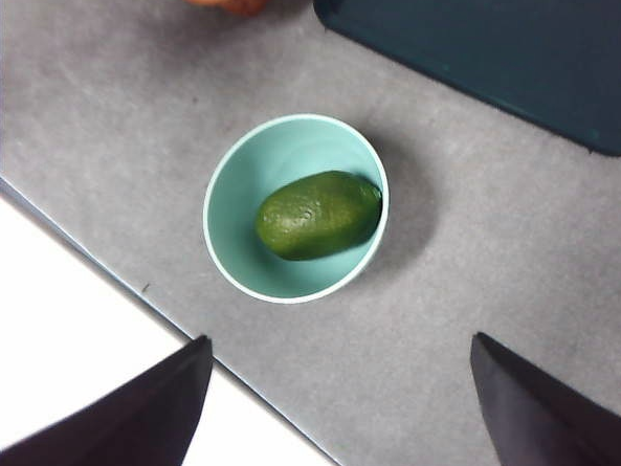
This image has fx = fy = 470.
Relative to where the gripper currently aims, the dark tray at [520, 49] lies 12.2 cm to the right and 7.4 cm up.
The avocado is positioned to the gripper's left.
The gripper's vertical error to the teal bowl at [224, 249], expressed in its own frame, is 4.4 cm down.
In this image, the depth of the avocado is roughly 28.5 cm.
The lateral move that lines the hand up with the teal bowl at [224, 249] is 7.4 cm to the left.
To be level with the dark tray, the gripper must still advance 24.4 cm.
